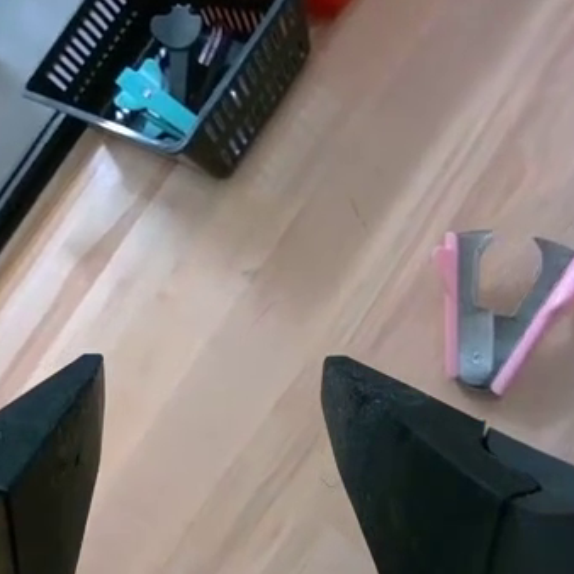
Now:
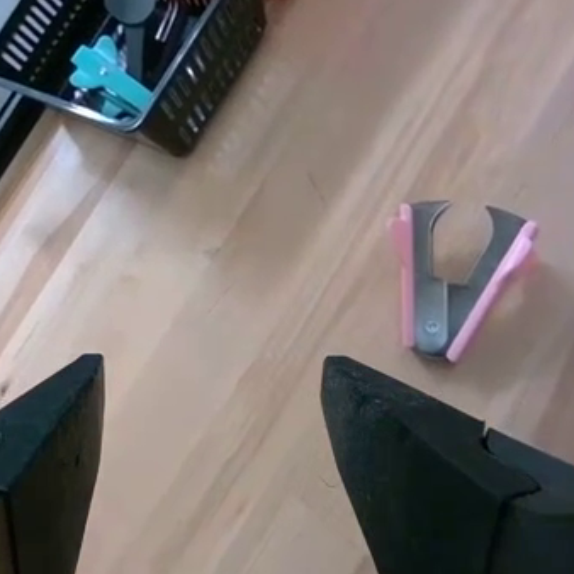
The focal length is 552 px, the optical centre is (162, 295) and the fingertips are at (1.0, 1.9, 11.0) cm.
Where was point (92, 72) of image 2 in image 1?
[136, 94]
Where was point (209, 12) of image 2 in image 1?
[255, 39]
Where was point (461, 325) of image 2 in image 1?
[507, 357]
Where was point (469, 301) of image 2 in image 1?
[516, 333]
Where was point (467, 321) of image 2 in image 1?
[514, 354]
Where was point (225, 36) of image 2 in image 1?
[269, 62]
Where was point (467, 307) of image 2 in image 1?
[514, 339]
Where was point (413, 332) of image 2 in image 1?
[456, 362]
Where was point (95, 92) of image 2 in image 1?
[138, 113]
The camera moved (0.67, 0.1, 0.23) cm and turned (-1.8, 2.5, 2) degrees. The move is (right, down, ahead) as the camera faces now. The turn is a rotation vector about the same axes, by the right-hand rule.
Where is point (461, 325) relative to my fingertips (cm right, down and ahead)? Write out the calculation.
In image 1: (507, 357)
Lens distortion: small, but the parallax is too slight for a reliable depth
Estimated depth ≈ 19.4 cm
Right of the camera = (x - centre x) × depth / focal length = (461 - 162) × 19.4 / 552 = 10.5 cm
Down from the camera = (y - centre y) × depth / focal length = (325 - 295) × 19.4 / 552 = 1.1 cm
From the fingertips = (right, down, depth) - fingertips = (10.5, 1.1, 19.4) - (1.0, 1.9, 11.0) = (9.5, -0.8, 8.4) cm
Between the fingers? no
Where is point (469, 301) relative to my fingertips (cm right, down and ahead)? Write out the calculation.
In image 1: (516, 333)
Lens distortion: small, but the parallax is too slight for a reliable depth
Estimated depth ≈ 19.4 cm
Right of the camera = (x - centre x) × depth / focal length = (469 - 162) × 19.4 / 552 = 10.8 cm
Down from the camera = (y - centre y) × depth / focal length = (301 - 295) × 19.4 / 552 = 0.2 cm
From the fingertips = (right, down, depth) - fingertips = (10.8, 0.2, 19.4) - (1.0, 1.9, 11.0) = (9.8, -1.7, 8.4) cm
Between the fingers? no
